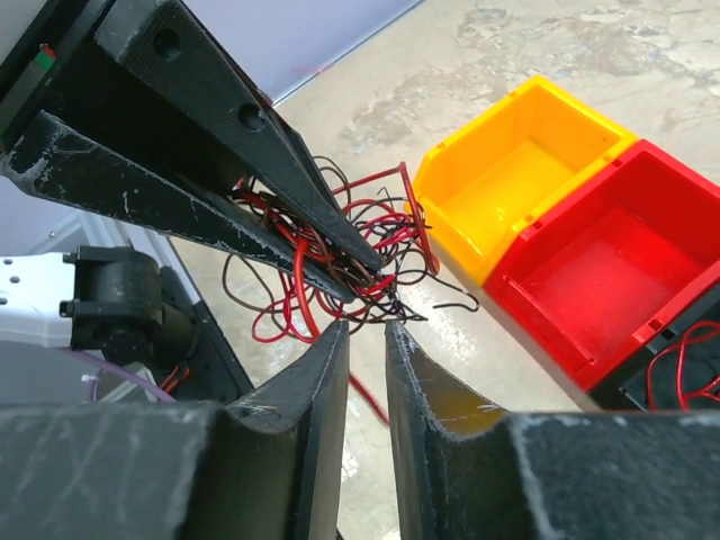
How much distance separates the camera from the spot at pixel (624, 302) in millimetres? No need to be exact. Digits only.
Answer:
391
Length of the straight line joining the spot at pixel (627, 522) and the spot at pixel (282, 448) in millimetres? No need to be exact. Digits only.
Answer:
44
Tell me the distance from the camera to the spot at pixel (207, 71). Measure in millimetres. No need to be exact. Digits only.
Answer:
129
